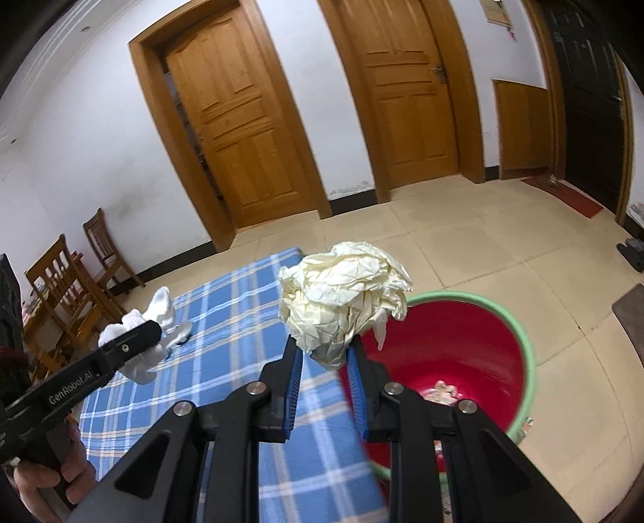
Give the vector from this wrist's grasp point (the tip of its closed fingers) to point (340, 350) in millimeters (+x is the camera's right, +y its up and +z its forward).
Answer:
(6, 7, -31)

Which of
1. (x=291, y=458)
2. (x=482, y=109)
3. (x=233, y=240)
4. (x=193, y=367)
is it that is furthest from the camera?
(x=233, y=240)

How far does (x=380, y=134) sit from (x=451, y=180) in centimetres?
71.1

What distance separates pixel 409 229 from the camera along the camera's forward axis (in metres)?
1.385

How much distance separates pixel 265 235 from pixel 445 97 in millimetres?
1887

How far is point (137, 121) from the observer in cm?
113.9

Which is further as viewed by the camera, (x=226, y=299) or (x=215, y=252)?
(x=215, y=252)

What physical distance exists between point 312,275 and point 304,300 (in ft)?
0.041

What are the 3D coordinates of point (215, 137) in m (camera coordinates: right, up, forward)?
(-0.858, 1.135, 1.609)

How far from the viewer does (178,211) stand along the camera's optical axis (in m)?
1.663

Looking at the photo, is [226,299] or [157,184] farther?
[157,184]

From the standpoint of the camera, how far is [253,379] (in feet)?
0.870

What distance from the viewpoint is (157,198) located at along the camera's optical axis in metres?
1.564

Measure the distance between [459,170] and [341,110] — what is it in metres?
1.217

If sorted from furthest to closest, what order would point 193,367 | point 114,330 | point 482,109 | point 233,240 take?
point 233,240, point 482,109, point 193,367, point 114,330

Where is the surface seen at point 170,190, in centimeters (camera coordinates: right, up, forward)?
(-116.0, 68.4, 154.2)

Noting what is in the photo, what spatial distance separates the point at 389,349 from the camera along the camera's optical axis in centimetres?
35.4

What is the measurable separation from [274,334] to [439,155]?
2.090 metres

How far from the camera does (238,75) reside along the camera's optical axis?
1.265 metres

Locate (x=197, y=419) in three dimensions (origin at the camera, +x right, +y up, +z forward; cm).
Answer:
(-4.0, -4.4, 6.2)

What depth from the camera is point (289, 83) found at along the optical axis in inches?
46.10

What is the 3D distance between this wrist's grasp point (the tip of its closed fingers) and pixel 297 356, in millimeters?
35

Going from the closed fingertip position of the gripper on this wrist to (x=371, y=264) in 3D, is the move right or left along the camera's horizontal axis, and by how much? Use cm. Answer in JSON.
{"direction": "right", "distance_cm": 2.0}

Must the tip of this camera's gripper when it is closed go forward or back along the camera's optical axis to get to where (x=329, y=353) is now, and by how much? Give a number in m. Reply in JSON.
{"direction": "back", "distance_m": 0.033}

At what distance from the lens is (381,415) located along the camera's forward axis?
6.8 cm

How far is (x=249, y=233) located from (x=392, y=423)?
6.875 feet

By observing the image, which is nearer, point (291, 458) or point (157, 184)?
point (291, 458)
